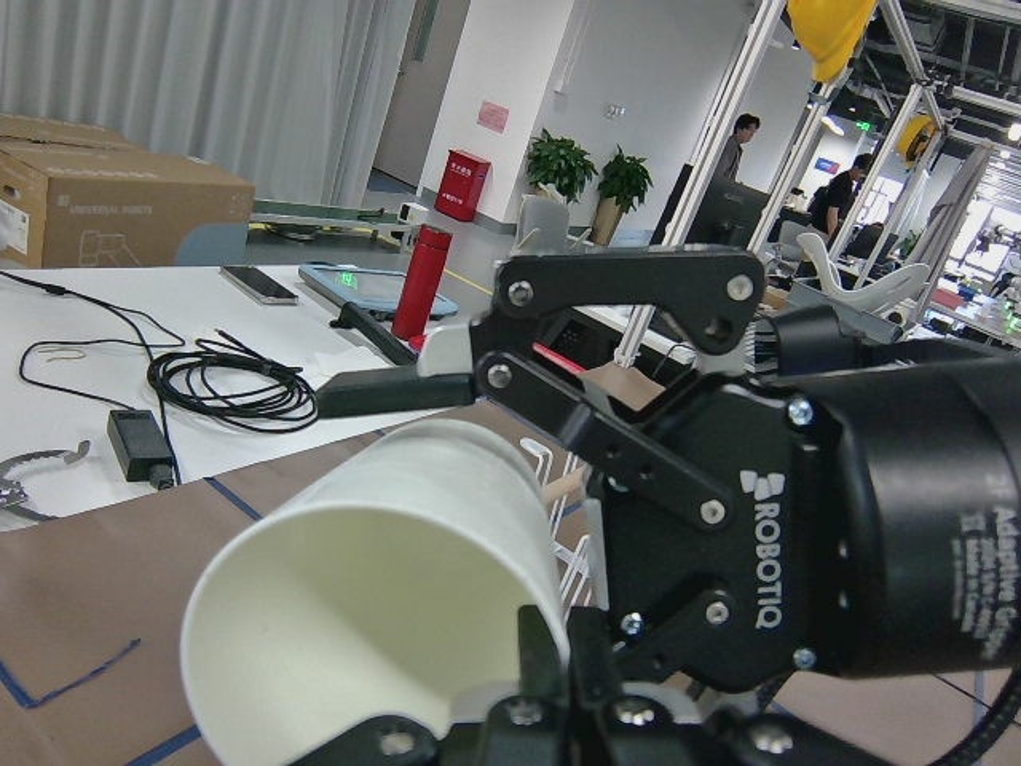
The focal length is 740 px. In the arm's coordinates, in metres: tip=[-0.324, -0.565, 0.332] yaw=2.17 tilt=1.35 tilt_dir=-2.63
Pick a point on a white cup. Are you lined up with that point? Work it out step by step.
White cup: at (367, 602)
Going straight down, the gripper lands: below the image
Error right in the image ≈ -0.045 m
Error up in the image ≈ 0.030 m
Image right, in the arm's axes = (cos(yaw), sin(yaw)) = (cos(2.17), sin(2.17)) = (-0.564, 0.826)
Image up, in the arm's axes = (-sin(yaw), cos(yaw)) = (-0.826, -0.564)
Move = error right * image right + error up * image up = -0.045 * (-0.564, 0.826) + 0.030 * (-0.826, -0.564) = (0.001, -0.054) m
Goal = tip + move = (-0.324, -0.565) + (0.001, -0.054) = (-0.323, -0.619) m
Distance to move = sqrt(0.001^2 + (-0.054)^2) = 0.054 m
Lined up (within 0.02 m)? 0.054 >= 0.02, so no
